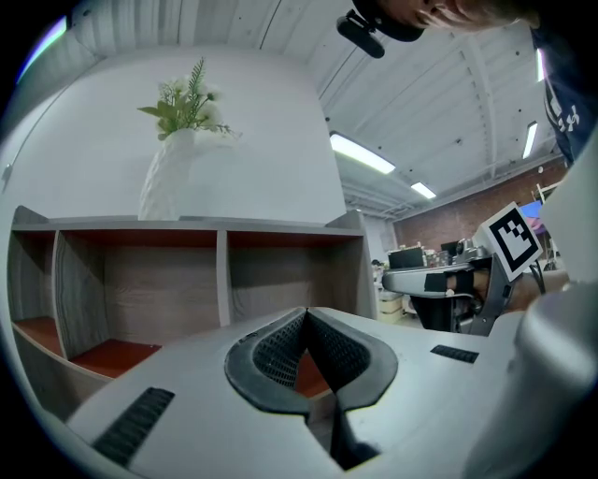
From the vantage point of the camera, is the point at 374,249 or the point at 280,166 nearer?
the point at 280,166

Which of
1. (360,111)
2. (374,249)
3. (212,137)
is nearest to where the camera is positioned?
(212,137)

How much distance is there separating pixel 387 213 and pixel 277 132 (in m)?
4.97

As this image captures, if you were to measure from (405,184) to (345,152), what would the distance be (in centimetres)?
214.7

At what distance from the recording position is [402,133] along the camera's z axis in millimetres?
1577

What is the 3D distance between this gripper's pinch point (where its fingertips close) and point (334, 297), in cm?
27.3

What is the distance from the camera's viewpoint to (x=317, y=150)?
1.536 ft

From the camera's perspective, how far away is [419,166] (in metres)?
2.25

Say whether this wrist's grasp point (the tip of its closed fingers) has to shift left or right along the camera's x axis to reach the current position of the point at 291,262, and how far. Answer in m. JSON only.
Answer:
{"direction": "left", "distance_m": 0.036}

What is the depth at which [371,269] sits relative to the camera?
0.838ft

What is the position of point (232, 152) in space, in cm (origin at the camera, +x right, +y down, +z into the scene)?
(-19.0, -22.9, 32.3)

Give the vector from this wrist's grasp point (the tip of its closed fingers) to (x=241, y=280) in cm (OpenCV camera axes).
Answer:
(-13.4, 3.3, 15.9)

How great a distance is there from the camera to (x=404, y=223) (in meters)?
4.45

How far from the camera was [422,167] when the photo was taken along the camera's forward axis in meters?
2.29

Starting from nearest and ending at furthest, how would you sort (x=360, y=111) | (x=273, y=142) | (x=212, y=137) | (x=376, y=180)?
(x=212, y=137) < (x=273, y=142) < (x=360, y=111) < (x=376, y=180)

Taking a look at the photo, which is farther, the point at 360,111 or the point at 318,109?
the point at 360,111

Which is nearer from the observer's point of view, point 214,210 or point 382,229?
point 214,210

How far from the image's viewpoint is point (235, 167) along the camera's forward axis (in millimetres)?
319

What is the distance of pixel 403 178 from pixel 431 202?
2279mm

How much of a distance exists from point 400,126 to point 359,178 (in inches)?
50.36

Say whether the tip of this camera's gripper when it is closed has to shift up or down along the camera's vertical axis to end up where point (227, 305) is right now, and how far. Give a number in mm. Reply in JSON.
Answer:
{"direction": "down", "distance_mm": 23}

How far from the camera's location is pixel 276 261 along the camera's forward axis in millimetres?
312

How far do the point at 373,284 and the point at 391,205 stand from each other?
14.747 ft

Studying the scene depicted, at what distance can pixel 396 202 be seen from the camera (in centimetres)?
373.6

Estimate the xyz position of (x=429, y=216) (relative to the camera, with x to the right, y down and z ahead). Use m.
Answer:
(4.128, -0.700, 3.657)

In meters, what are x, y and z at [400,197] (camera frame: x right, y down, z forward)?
(2.839, -1.169, 3.543)

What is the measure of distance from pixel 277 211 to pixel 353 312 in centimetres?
29.7
